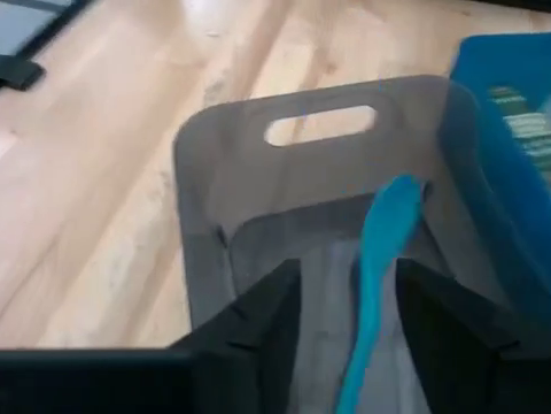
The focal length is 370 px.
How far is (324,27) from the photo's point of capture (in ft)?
1.106

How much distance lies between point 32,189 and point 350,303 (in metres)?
0.204

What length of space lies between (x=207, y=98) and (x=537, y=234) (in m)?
0.233

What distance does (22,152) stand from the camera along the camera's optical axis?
0.854 ft

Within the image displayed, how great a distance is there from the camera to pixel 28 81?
0.967ft

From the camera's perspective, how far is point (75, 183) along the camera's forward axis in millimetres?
245

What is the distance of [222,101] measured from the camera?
0.284m

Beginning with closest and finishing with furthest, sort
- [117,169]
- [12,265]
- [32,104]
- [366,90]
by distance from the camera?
1. [366,90]
2. [12,265]
3. [117,169]
4. [32,104]

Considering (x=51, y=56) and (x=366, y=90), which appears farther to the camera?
(x=51, y=56)

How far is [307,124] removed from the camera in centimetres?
26.5

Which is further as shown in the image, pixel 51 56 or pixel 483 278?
pixel 51 56

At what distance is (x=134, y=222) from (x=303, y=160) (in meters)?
0.107

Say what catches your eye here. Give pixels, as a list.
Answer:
- teal spoon (386, 242)
- clear grey bin (210, 174)

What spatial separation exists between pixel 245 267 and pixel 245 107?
0.088 meters

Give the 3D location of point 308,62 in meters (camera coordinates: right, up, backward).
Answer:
(0.028, 0.120, -0.309)

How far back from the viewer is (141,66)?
309 millimetres

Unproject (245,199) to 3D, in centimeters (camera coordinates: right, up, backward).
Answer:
(-1.6, 0.4, -20.8)

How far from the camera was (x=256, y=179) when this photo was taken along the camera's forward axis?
0.654 feet
